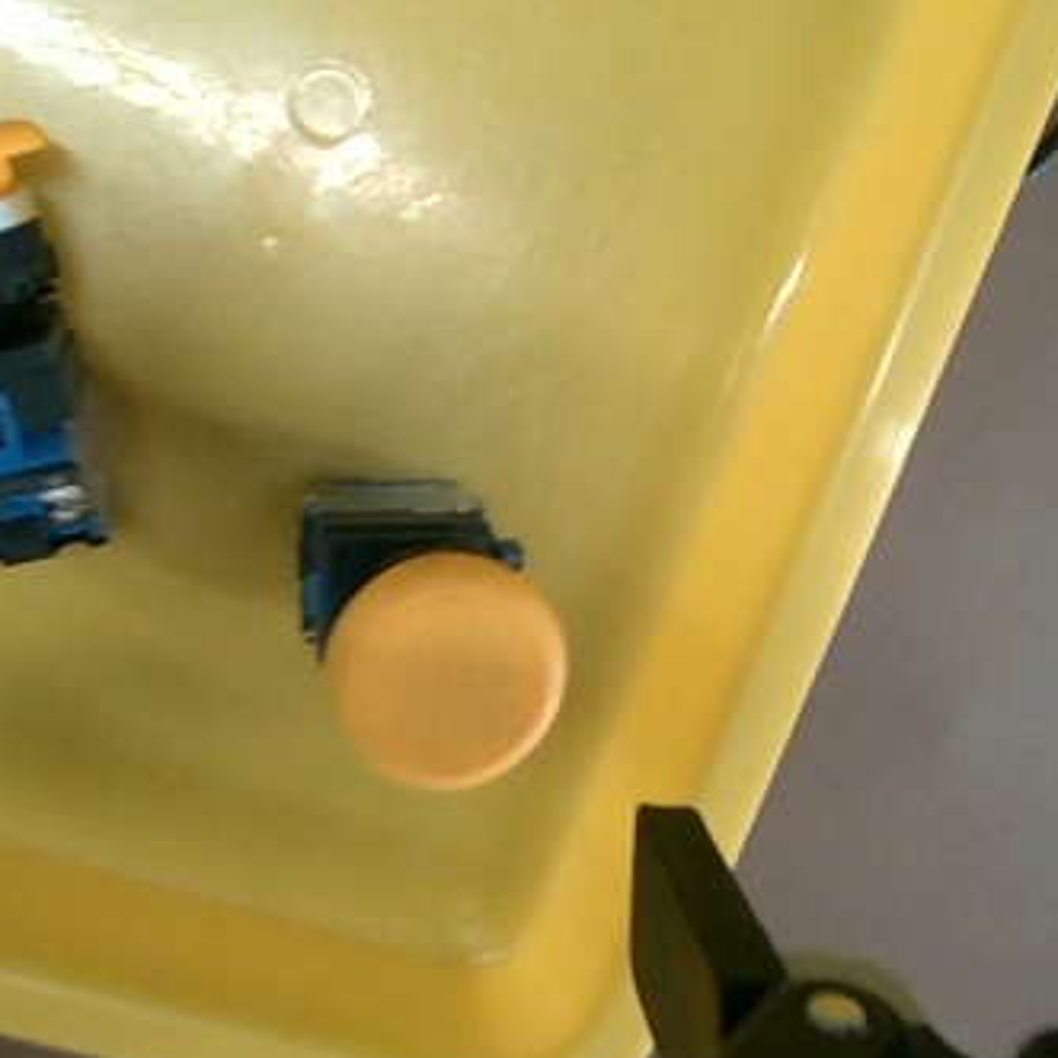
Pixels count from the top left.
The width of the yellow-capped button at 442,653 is 4cm.
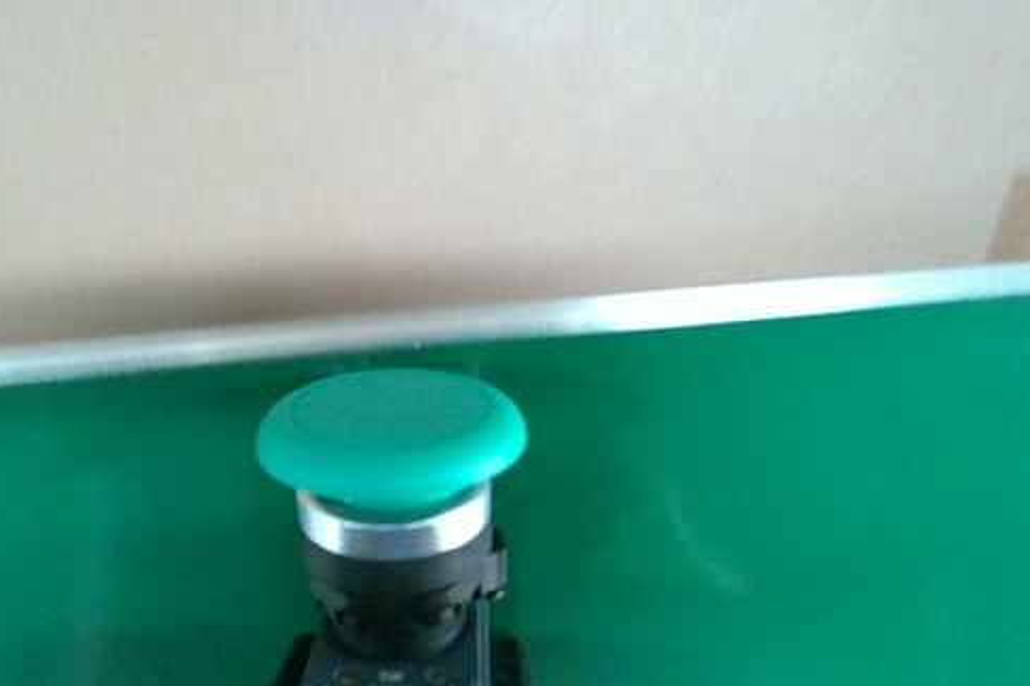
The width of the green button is 4cm.
